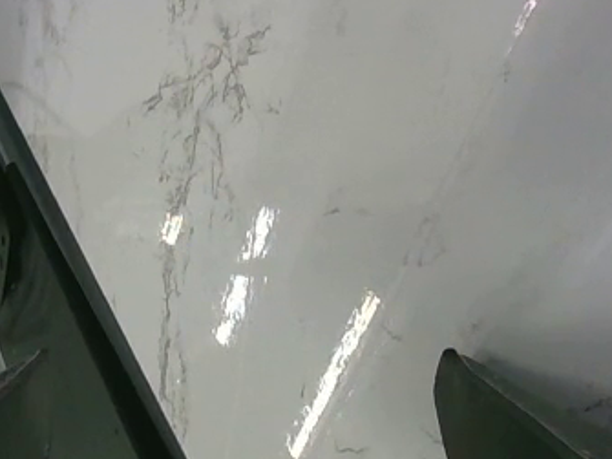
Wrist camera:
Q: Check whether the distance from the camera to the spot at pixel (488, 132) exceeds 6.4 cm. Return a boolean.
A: True
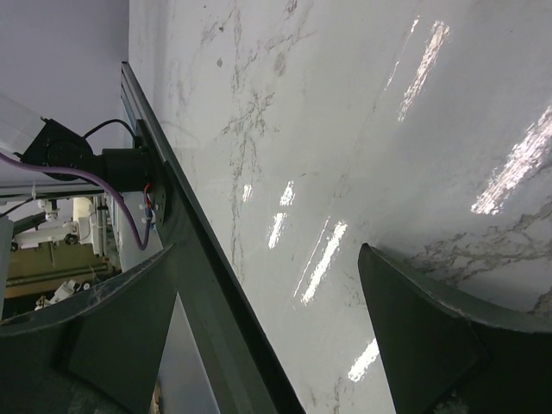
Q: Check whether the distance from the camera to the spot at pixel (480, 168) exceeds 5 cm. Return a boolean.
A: True
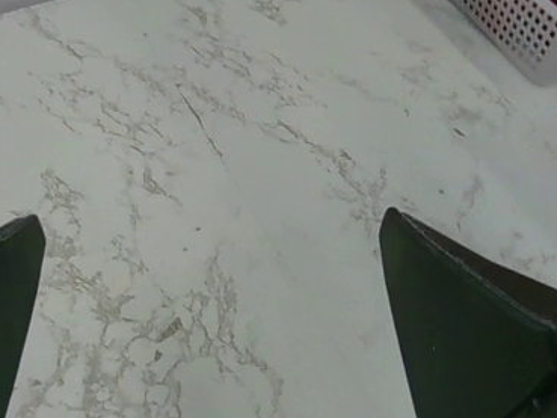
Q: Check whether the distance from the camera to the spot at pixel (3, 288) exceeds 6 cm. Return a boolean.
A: True
